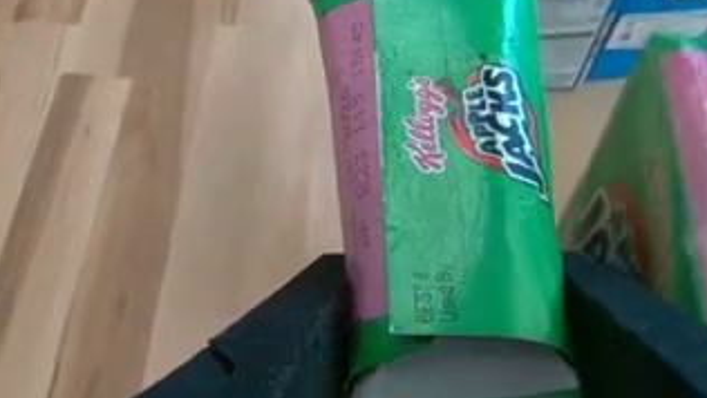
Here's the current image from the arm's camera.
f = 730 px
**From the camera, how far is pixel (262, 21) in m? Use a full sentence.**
Looking through the camera, pixel (262, 21) is about 0.477 m away.

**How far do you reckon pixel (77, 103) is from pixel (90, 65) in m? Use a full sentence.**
The 3D distance between pixel (77, 103) and pixel (90, 65) comes to 0.030 m.

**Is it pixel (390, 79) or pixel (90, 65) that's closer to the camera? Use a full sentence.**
Of pixel (390, 79) and pixel (90, 65), nearest the camera position is pixel (390, 79).

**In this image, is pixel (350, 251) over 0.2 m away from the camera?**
nope

